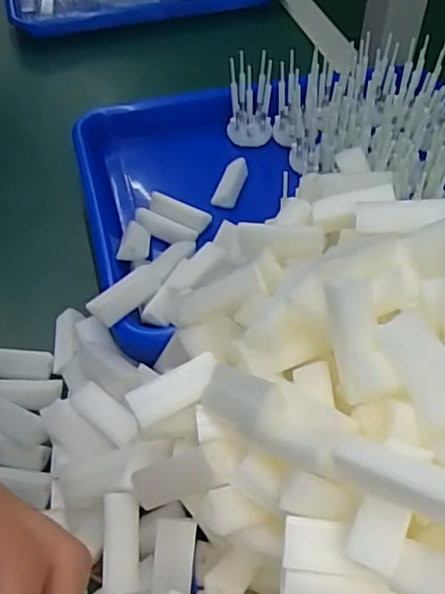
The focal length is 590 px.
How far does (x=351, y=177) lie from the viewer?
13.01 inches

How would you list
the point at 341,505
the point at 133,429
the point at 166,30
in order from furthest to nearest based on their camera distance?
the point at 166,30 → the point at 133,429 → the point at 341,505

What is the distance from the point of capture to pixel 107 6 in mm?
676

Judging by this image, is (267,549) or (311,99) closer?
(267,549)

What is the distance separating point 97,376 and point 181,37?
51.1cm

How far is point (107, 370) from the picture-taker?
33.8cm

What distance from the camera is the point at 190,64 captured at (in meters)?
0.693

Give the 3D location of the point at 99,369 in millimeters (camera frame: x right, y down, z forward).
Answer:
(-70, 41, 341)

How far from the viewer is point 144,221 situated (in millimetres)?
430

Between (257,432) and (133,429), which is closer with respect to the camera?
(257,432)

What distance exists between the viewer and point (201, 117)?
509 mm

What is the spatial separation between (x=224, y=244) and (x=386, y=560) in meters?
0.220

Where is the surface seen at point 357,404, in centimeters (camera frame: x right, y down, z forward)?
(5.5, 4.4, 23.8)

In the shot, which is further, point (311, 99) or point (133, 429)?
point (311, 99)

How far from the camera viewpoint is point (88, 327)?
0.375 m

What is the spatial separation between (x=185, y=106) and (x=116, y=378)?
277 millimetres

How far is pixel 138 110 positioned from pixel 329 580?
1.337ft

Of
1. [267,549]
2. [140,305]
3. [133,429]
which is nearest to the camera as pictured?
[267,549]

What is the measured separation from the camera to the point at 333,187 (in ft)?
1.080

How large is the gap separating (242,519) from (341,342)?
0.277 ft

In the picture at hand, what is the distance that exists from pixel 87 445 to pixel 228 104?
31.7cm

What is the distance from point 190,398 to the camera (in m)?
0.269

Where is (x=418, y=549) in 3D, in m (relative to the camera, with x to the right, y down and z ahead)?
(0.068, 0.087, 0.204)
